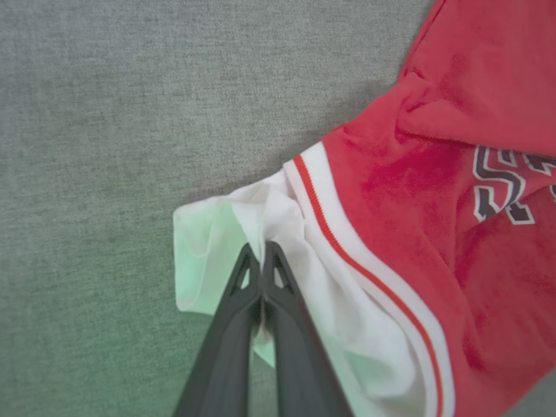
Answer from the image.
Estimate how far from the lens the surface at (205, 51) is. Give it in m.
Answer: 0.140m
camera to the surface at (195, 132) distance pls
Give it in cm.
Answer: 13.3cm
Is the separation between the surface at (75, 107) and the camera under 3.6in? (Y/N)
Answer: N
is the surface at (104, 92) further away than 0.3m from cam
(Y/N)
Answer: N
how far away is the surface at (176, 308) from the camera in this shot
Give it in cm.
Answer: 12.6cm
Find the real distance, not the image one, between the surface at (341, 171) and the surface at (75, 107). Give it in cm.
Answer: 12.3cm
